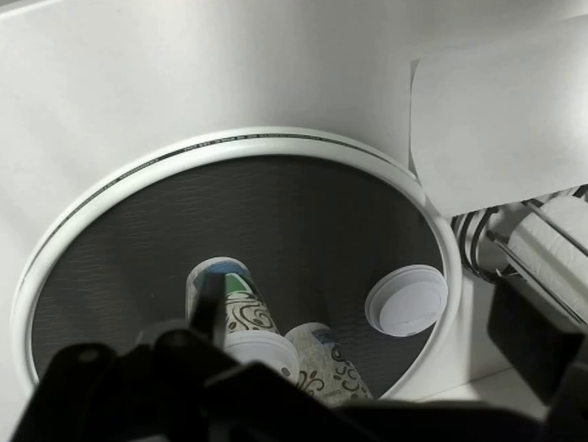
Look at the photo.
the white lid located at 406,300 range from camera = 20 in.
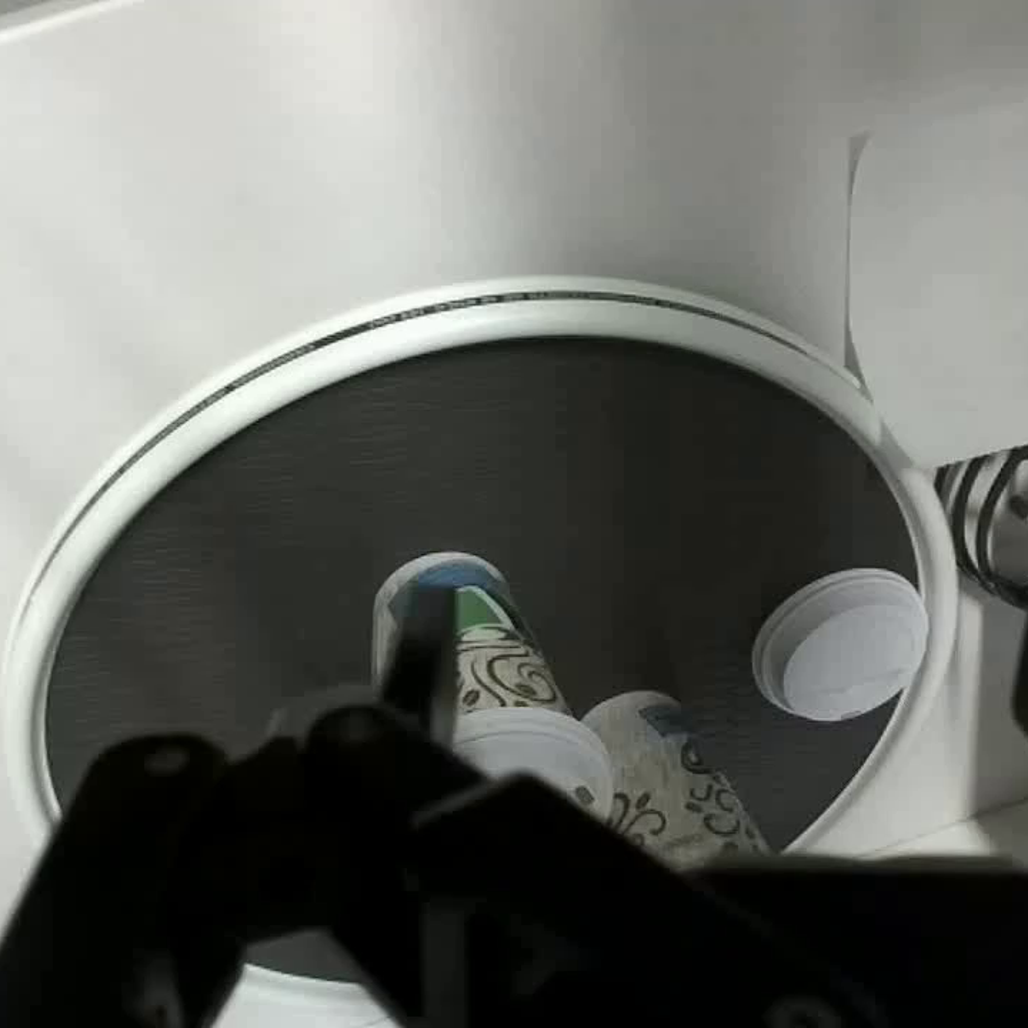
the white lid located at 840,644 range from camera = 20 in.
